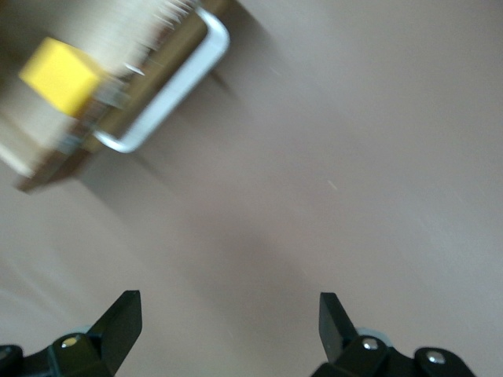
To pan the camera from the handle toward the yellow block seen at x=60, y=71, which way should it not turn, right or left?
right

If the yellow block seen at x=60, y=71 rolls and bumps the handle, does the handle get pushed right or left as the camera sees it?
right

